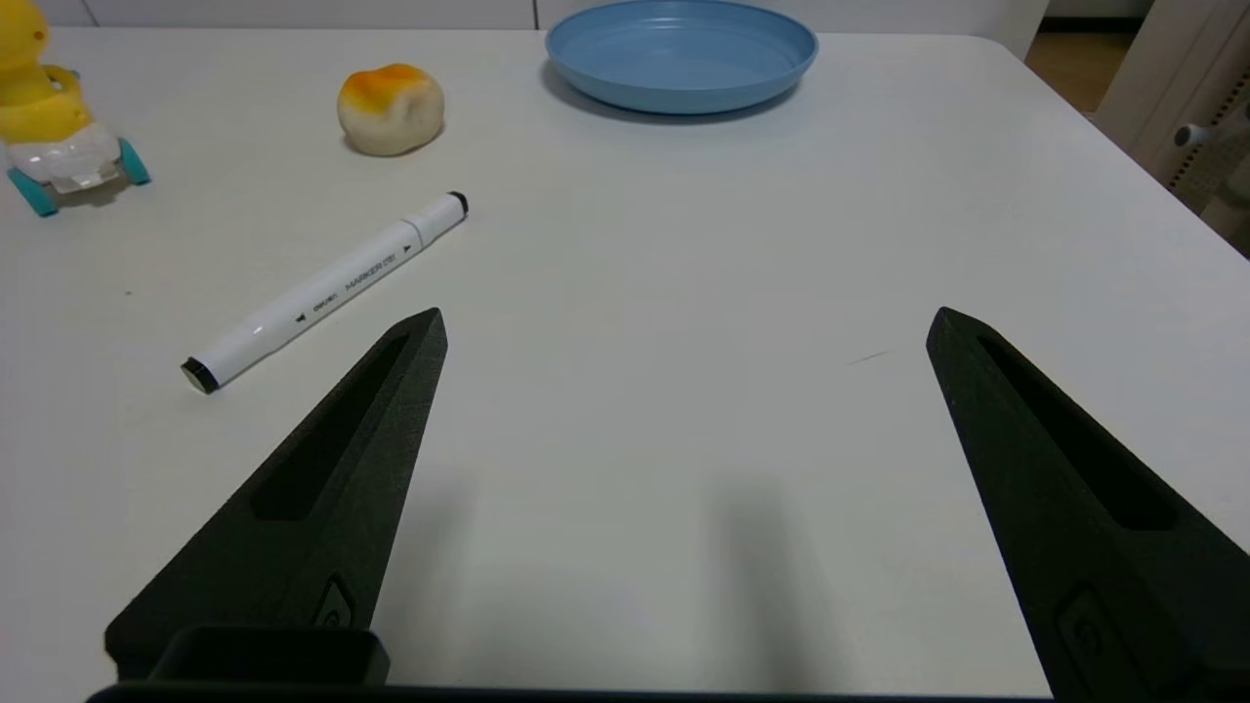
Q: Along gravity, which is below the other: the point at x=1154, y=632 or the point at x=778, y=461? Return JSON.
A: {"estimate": "point at x=778, y=461"}
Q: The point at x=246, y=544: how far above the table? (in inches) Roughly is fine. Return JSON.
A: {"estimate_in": 5}
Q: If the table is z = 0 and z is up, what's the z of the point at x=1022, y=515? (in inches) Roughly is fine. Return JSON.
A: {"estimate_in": 4}
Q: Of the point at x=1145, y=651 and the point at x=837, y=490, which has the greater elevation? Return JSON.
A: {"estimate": "point at x=1145, y=651"}
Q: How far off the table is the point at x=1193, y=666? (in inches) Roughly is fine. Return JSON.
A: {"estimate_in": 5}
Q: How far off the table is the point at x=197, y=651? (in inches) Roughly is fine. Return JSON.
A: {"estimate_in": 5}
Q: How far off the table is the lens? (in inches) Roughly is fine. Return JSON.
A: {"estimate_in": 7}
